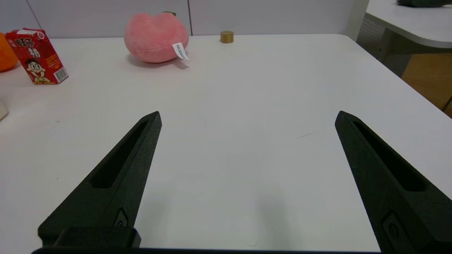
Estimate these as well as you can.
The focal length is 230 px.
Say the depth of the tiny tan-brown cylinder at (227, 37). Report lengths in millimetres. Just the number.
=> 540
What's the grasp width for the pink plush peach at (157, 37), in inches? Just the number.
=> 3.3
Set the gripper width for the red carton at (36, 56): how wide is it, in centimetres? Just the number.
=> 5.9
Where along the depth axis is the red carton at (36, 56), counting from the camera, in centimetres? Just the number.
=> 37.3
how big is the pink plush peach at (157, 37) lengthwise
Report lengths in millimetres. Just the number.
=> 120
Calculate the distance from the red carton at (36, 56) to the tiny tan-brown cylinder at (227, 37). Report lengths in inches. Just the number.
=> 14.5
